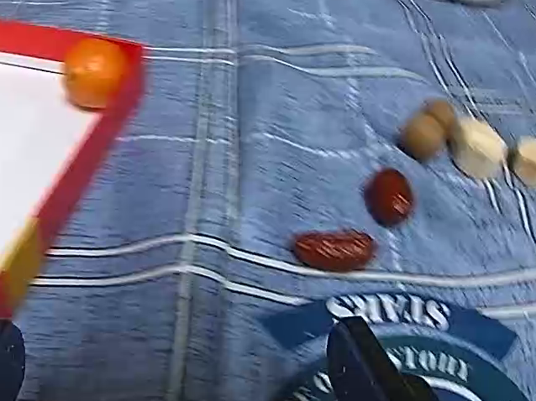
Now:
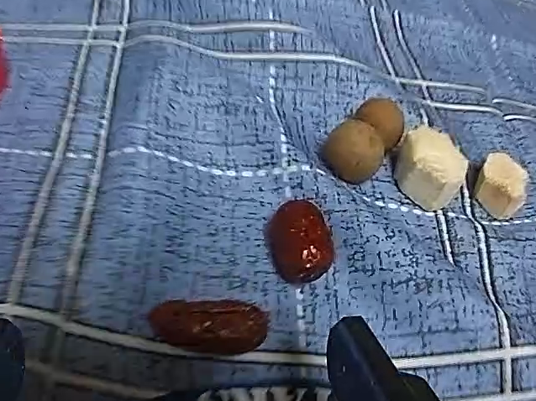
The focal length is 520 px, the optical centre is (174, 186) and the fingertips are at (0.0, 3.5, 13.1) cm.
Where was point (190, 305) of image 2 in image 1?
[320, 235]
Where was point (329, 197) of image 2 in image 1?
[407, 168]
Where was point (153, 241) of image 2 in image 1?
[284, 196]
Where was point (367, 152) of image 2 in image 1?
[432, 136]
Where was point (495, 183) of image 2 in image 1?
[529, 161]
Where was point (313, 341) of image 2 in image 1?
[404, 266]
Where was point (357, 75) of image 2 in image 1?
[417, 85]
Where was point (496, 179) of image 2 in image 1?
[530, 158]
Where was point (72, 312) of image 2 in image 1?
[234, 242]
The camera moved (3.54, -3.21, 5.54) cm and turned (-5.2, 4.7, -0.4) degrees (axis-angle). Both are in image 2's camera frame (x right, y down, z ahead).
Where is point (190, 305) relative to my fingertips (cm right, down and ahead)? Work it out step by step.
Same point in image 1: (320, 235)
Lens distortion: small
Corrected for the turn = (320, 235) rotated by (5.2, -4.7, 0.4) degrees = (274, 188)
Parallax in y = 188 − 305 = -117 px
Pixels from centre = 188 − 186 = 2 px
Depth = (focal length × move down − pixels from centre × move ahead) / parallax = (520 × (-3.21) − 2 × 5.54) / (-117) = (-1669.2 − 11.08) / (-117) = -1680.28 / (-117) = 14.4 cm
Right of the camera = (x − centre x) × depth / focal length = (190 − 174) × 14.4 / 520 = 0.4 cm
Down from the camera = (y − centre y) × depth / focal length = (305 − 186) × 14.4 / 520 = 3.3 cm
From the fingertips = (right, down, depth) − fingertips = (0.4, 3.3, 14.4) − (0.0, 3.5, 13.1) = (0.4, -0.2, 1.3) cm
If I closed now, would that point be between the fingertips? maybe
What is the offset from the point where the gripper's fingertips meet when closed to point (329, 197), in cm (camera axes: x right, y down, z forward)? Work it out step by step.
Same point in image 1: (407, 168)
Lens distortion: large, but it mostly cancels out here
Corrected for the turn = (407, 168) rotated by (5.2, -4.7, 0.4) degrees = (359, 123)
Parallax in y = 123 − 197 = -74 px
Pixels from centre = 123 − 186 = -63 px
Depth = (focal length × move down − pixels from centre × move ahead) / parallax = (520 × (-3.21) − (-63) × 5.54) / (-74) = (-1669.2 − (-349.02)) / (-74) = -1320.18 / (-74) = 17.8 cm
Right of the camera ≈ 5.5 cm
Down from the camera ≈ 0.4 cm
From the fingertips = (right, down, depth) − fingertips = (5.5, 0.4, 17.8) − (0.0, 3.5, 13.1) = (5.5, -3.1, 4.7) cm
If I closed now, would that point be between the fingertips? no
